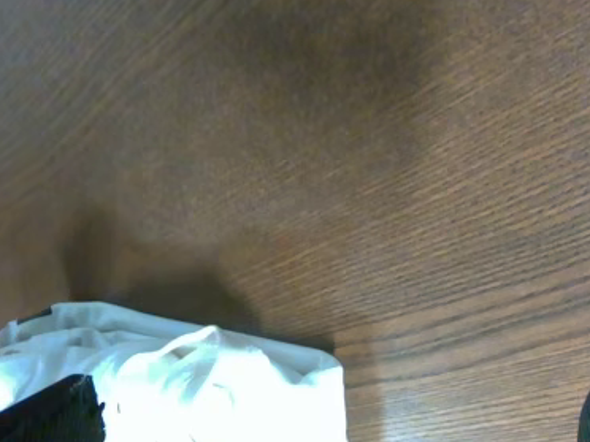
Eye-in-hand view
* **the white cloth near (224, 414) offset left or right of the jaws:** left: 2 inches
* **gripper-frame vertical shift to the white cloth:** down: 4 inches
